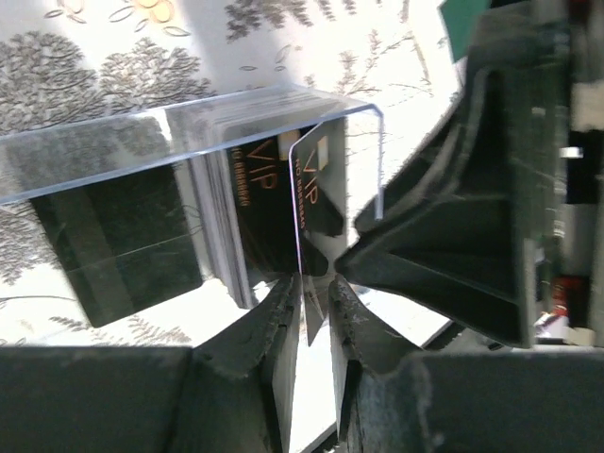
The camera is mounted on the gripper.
What distance is there between the surface at 216,94 and the surface at 255,115?
~3.8 centimeters
Camera-to-surface at 255,115 range?
~15.0 centimeters
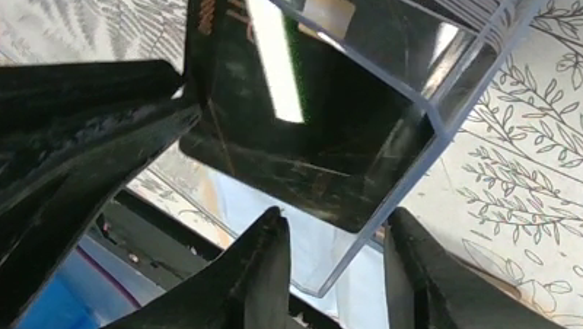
What distance is there between the surface at 96,195 and the surface at 456,143?
~10.5 centimeters
Camera-to-surface at 96,195 range?
~13.7 centimeters
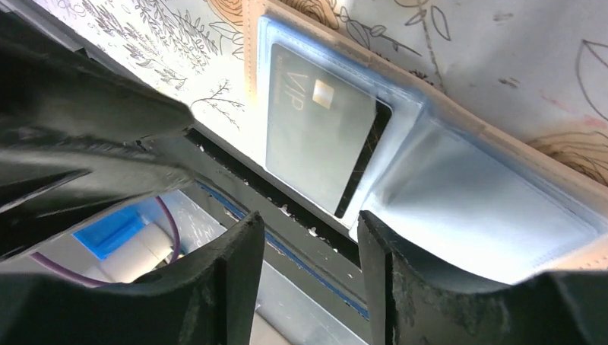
What distance is there between the surface at 397,276 and the surface at 425,230?
~7.0 centimeters
Camera-to-surface at 277,330 range?
~57.8 centimeters
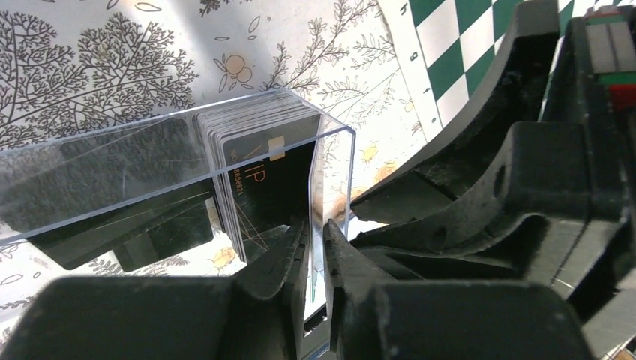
What distance is there between the surface at 263,280 and the surface at 401,104?
~21.2 centimeters
Camera-to-surface at 263,280 range?
~7.7 centimeters
